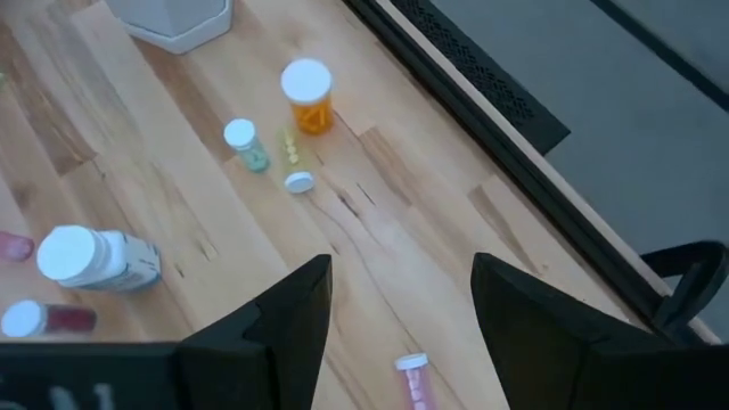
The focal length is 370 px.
If you cut the photo vertically between the pink bottle seen at <412, 379> and the loose white cap seen at <299, 181>, would the loose white cap seen at <299, 181> be on the left-hand piece?
1: yes
2: no
1
Sorting by position in the frame with the lowest in the image listed first, which of the orange bottle seen at <308, 97> or the pink bottle seen at <412, 379> comes first?
1: the orange bottle
2: the pink bottle
2
Does a band rising from the image's bottom edge touch the loose white cap seen at <299, 181> before it touches the orange bottle seen at <308, 97>?
1: yes
2: no
1
If a tool sweeps the pink bottle seen at <412, 379> leftward in the camera image, does the pink bottle seen at <412, 379> get closer to the loose white cap seen at <299, 181>?
1: yes
2: no
1
